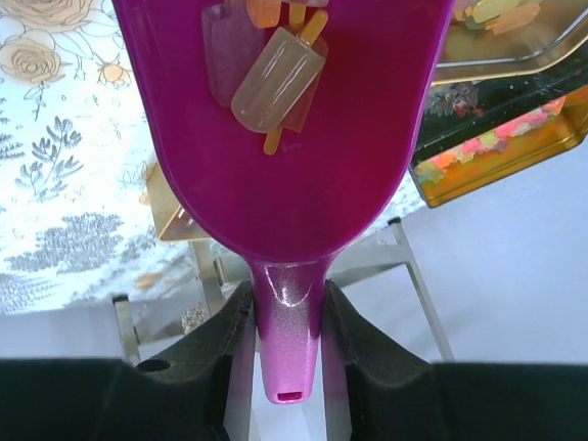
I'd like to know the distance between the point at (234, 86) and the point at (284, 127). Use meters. ~0.014 meters.
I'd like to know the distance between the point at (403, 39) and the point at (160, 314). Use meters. ~0.554 meters.
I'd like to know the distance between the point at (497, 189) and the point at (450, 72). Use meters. ~0.469 meters.
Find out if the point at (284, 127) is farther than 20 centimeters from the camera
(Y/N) N.
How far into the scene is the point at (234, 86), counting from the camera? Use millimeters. ~88 millimeters.
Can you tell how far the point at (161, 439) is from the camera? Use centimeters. ~4.6 centimeters.
